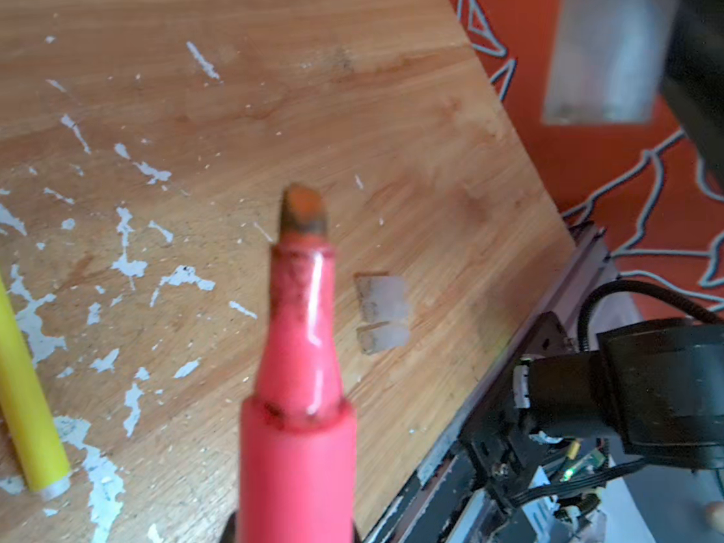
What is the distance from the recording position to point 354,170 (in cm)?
34.9

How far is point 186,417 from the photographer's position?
209 mm

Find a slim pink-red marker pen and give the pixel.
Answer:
(296, 449)

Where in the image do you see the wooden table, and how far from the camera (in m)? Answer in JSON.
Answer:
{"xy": [253, 10], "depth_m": 0.323}

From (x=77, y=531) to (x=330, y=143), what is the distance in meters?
0.279

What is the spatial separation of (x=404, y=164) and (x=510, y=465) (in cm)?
24.1

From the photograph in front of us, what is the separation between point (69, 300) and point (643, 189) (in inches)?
24.84

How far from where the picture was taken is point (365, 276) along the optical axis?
31.7 centimetres

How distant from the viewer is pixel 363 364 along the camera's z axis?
0.300 m

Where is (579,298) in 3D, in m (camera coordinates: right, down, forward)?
(0.234, 0.029, 0.543)

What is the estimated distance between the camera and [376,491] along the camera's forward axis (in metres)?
0.278

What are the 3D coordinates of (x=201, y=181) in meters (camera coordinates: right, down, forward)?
(-0.098, -0.051, 0.252)

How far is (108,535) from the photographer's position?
0.561 feet

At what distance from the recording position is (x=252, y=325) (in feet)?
0.818

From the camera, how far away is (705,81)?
9.3 cm

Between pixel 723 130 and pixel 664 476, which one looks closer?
pixel 723 130

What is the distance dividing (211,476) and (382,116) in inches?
11.93

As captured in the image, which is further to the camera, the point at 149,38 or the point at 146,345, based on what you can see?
the point at 149,38

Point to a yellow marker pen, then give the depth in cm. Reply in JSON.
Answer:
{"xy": [6, 368], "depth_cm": 15.2}

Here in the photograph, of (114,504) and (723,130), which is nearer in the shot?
(723,130)
